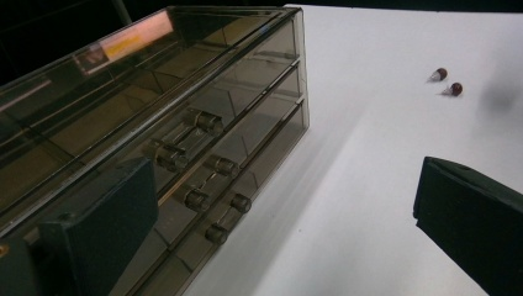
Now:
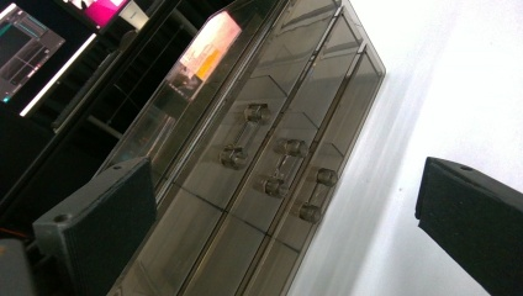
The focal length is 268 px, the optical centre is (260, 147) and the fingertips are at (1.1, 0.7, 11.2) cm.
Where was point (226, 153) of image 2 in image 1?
[167, 151]
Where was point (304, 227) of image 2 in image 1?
[204, 247]
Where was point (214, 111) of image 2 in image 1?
[168, 105]
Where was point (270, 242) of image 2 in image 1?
[170, 256]
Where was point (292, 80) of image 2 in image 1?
[244, 105]
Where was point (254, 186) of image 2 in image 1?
[175, 195]
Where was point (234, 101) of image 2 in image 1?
[191, 103]
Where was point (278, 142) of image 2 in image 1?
[211, 157]
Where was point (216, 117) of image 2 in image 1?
[171, 113]
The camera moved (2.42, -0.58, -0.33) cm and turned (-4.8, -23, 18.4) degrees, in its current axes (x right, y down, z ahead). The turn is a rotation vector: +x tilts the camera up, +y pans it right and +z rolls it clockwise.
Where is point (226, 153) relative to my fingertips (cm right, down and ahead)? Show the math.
In image 1: (167, 151)
Lens distortion: small
With the camera's turn undone = (167, 151) rotated by (4.8, 23, -18.4) degrees = (279, 140)
Shift in x = 279 - 226 = 53 px
Pixels from centre = 279 - 260 = 19 px
Depth = (focal length * move right - pixels from centre * move ahead) / shift = (268 * 2.42 - 19 * (-0.33)) / 53 = (648.56 - (-6.27)) / 53 = 654.83 / 53 = 12.4 cm
Right of the camera = (x - centre x) * depth / focal length = (226 - 260) * 12.4 / 268 = -1.6 cm
Down from the camera = (y - centre y) * depth / focal length = (153 - 147) * 12.4 / 268 = 0.3 cm
Offset = (right, down, depth) - fingertips = (-1.6, 0.3, 12.4) - (1.1, 0.7, 11.2) = (-2.7, -0.4, 1.2) cm
Between the fingers? maybe
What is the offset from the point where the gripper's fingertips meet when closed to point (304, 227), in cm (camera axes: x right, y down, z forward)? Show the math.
In image 1: (204, 247)
Lens distortion: small
With the camera's turn undone = (204, 247) rotated by (4.8, 23, -18.4) degrees = (342, 219)
Shift in x = 342 - 304 = 38 px
Pixels from centre = 342 - 260 = 82 px
Depth = (focal length * move right - pixels from centre * move ahead) / shift = (268 * 2.42 - 82 * (-0.33)) / 38 = (648.56 - (-27.06)) / 38 = 675.62 / 38 = 17.8 cm
Right of the camera = (x - centre x) * depth / focal length = (304 - 260) * 17.8 / 268 = 2.9 cm
Down from the camera = (y - centre y) * depth / focal length = (227 - 147) * 17.8 / 268 = 5.3 cm
Offset = (right, down, depth) - fingertips = (2.9, 5.3, 17.8) - (1.1, 0.7, 11.2) = (1.8, 4.6, 6.6) cm
Between the fingers? no
